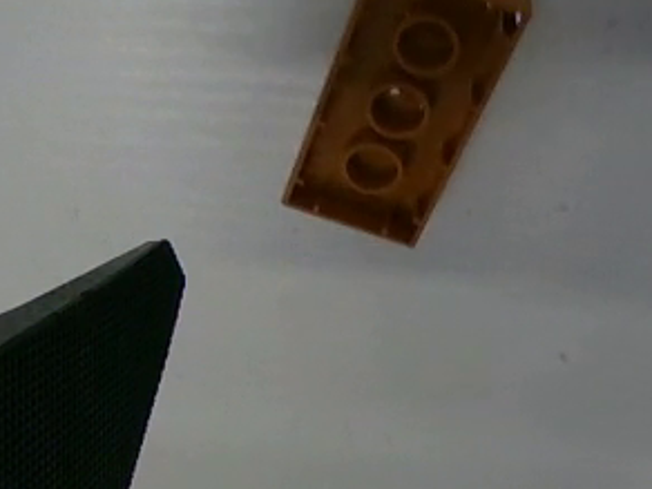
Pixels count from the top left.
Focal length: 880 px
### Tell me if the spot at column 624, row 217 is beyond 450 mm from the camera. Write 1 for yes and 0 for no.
0

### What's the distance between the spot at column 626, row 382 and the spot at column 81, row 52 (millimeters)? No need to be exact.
162 mm

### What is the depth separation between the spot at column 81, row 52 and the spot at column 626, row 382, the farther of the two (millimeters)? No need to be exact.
40 mm

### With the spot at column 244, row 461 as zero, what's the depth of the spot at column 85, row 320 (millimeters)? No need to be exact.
-162 mm

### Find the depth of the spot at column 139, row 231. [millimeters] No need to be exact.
227 mm

